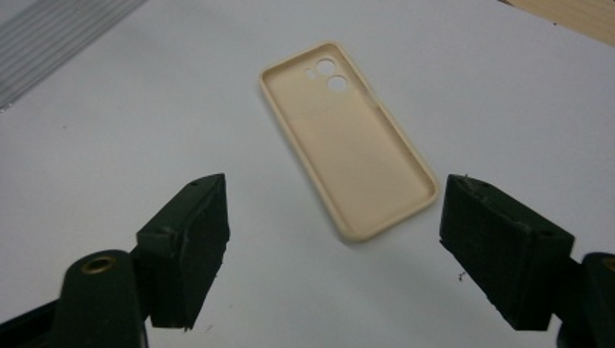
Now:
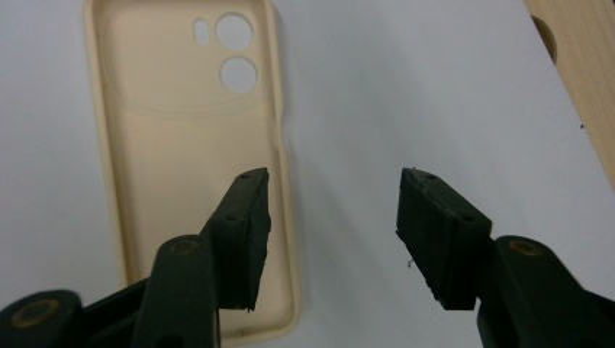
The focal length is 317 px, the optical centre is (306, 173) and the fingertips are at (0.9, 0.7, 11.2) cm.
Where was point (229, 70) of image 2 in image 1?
[331, 83]
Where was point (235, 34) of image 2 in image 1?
[327, 67]
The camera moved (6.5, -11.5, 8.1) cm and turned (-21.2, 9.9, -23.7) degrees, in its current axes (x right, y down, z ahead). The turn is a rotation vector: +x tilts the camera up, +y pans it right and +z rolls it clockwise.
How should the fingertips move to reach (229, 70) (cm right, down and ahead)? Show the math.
Match in image 1: (331, 83)
Lens distortion: small
Corrected for the turn = (331, 83) rotated by (21.2, -9.9, 23.7) degrees = (344, -50)
Shift in y = -50 - 70 = -120 px
Pixels from centre = -50 - 173 = -223 px
Depth = (focal length × move down - pixels from centre × move ahead) / shift = (317 × (-11.5) - (-223) × 8.1) / (-120) = (-3645.5 - (-1806.3)) / (-120) = -1839.2 / (-120) = 15.3 cm
Right of the camera = (x - centre x) × depth / focal length = (229 - 306) × 15.3 / 317 = -3.7 cm
Down from the camera = (y - centre y) × depth / focal length = (70 - 173) × 15.3 / 317 = -5.0 cm
From the fingertips = (right, down, depth) - fingertips = (-3.7, -5.0, 15.3) - (0.9, 0.7, 11.2) = (-4.6, -5.7, 4.1) cm
Between the fingers? no
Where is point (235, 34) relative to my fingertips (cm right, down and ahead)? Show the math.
Match in image 1: (327, 67)
Lens distortion: small
Corrected for the turn = (327, 67) rotated by (21.2, -9.9, 23.7) degrees = (349, -73)
Shift in x = 349 - 235 = 114 px
Pixels from centre = 349 - 306 = 43 px
Depth = (focal length × move right - pixels from centre × move ahead) / shift = (317 × 6.5 - 43 × 8.1) / 114 = (2060.5 - 348.3) / 114 = 1712.2 / 114 = 15.0 cm
Right of the camera = (x - centre x) × depth / focal length = (235 - 306) × 15.0 / 317 = -3.4 cm
Down from the camera = (y - centre y) × depth / focal length = (34 - 173) × 15.0 / 317 = -6.6 cm
From the fingertips = (right, down, depth) - fingertips = (-3.4, -6.6, 15.0) - (0.9, 0.7, 11.2) = (-4.3, -7.3, 3.8) cm
Between the fingers? no
